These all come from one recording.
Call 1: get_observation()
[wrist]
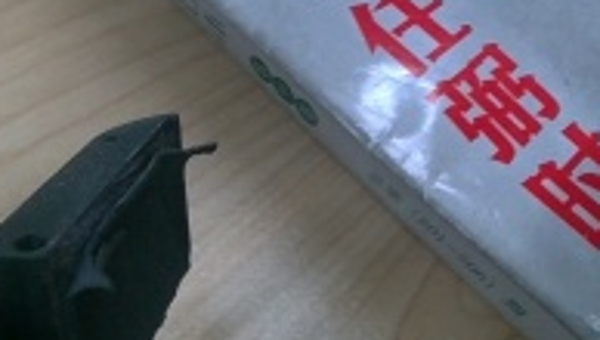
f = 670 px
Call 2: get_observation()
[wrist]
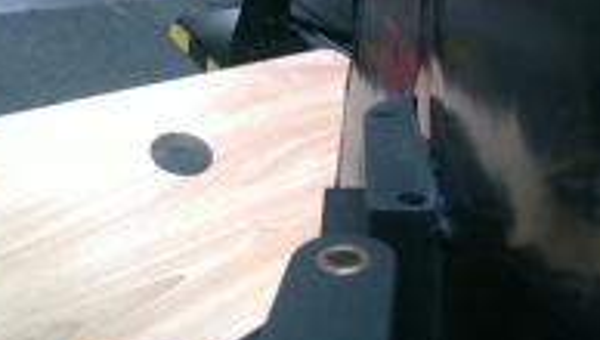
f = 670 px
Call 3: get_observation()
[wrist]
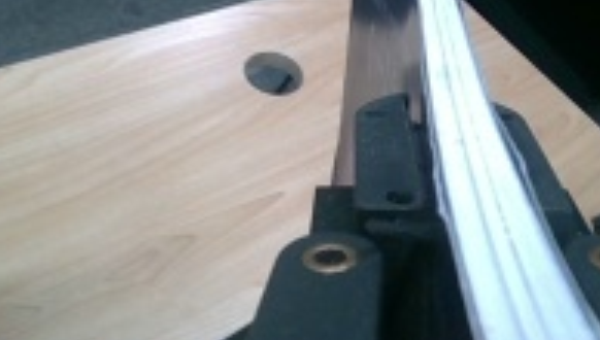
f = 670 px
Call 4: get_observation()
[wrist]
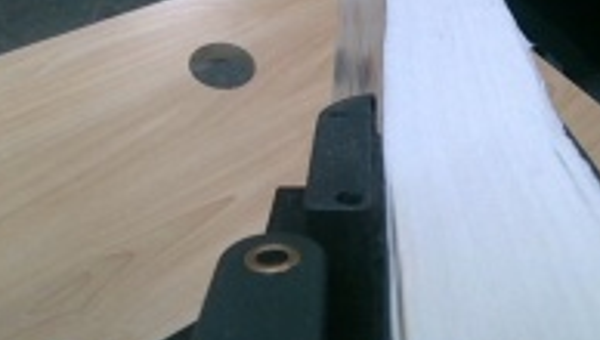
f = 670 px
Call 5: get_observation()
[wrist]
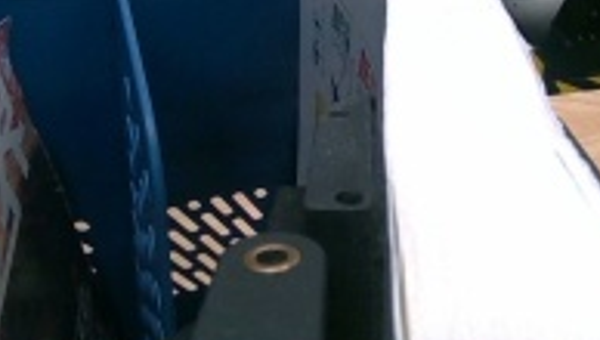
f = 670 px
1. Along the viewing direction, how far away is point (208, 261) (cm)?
about 36.5 centimeters
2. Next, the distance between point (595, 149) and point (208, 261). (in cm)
about 38.7 centimeters
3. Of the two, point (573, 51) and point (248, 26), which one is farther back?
point (573, 51)
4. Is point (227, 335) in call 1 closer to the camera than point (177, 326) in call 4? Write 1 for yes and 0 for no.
1
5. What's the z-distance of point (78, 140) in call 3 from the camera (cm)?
about 48.0 centimeters
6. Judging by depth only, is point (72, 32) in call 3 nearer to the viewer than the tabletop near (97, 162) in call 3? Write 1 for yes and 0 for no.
0
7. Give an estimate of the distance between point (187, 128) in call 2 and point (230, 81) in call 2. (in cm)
about 8.6 centimeters
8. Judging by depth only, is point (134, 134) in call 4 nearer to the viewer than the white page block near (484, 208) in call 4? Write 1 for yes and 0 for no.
0
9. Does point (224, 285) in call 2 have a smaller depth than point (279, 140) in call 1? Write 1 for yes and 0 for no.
0
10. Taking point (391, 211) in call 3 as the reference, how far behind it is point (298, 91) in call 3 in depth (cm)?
about 47.2 centimeters
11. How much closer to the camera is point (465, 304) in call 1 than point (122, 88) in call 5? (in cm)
10.6 centimeters
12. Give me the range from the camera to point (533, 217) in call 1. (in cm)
about 9.6 centimeters
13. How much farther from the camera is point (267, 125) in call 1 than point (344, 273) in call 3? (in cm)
7.7 centimeters
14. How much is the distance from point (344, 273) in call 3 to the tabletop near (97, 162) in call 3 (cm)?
about 42.6 centimeters
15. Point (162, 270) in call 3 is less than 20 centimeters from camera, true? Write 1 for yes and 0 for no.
0
